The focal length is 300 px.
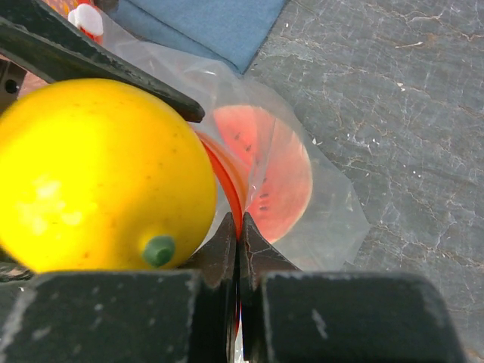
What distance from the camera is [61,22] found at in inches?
3.54

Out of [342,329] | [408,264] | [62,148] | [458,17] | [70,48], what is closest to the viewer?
[342,329]

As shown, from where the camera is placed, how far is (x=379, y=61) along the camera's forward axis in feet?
1.211

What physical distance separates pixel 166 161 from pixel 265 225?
0.279 m

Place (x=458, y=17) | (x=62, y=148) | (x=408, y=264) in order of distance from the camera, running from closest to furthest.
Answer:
(x=62, y=148)
(x=408, y=264)
(x=458, y=17)

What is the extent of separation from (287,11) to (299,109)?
0.134m

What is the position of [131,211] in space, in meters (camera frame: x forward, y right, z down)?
(0.072, -0.027, 0.007)

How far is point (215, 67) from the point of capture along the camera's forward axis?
37.7 cm

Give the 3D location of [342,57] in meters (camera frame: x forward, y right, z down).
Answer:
(0.373, 0.128, -0.158)

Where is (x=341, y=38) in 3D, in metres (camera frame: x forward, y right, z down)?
(0.375, 0.128, -0.185)

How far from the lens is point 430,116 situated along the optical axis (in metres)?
0.358

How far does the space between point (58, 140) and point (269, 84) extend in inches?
13.29

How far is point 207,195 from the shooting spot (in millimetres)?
91

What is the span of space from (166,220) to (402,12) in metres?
0.434

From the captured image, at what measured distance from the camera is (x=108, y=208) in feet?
0.227

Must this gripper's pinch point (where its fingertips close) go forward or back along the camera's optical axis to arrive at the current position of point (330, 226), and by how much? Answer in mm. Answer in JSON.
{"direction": "forward", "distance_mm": 204}

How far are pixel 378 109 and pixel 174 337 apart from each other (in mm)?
391

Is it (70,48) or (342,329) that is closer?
(342,329)

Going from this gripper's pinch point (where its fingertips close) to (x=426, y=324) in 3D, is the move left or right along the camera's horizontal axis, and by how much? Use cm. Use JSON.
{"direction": "right", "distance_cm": 2.1}

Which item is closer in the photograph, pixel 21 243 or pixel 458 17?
pixel 21 243

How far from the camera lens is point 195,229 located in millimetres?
89

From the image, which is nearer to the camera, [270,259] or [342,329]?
[342,329]

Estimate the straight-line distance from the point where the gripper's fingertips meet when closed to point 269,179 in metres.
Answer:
0.211

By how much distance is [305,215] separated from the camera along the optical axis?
356 mm

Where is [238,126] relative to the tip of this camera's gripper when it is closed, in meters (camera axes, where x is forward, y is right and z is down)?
(0.202, -0.002, -0.083)

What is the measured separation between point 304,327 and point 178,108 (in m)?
0.094

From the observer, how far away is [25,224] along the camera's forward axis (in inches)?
2.59
